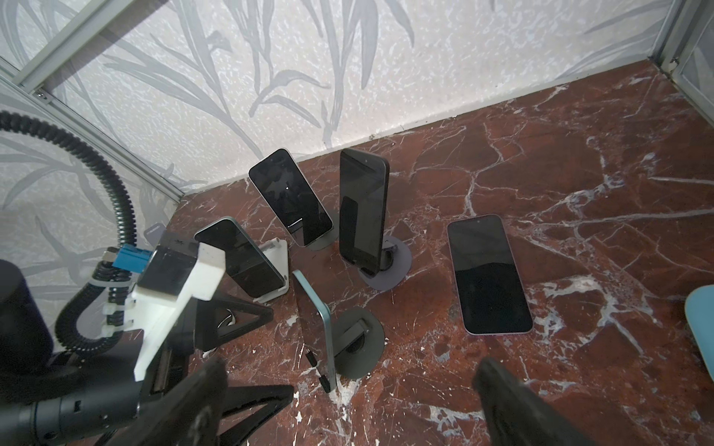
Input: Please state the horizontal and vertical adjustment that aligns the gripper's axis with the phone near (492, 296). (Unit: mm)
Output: 170 mm to the right; 118 mm down.
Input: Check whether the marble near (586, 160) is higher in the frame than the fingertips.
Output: Yes.
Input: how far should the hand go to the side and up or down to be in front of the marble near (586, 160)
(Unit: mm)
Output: 323 mm to the right; 9 mm up.
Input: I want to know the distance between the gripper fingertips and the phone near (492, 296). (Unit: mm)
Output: ~269 mm.
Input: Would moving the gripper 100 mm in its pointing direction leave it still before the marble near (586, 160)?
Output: Yes.
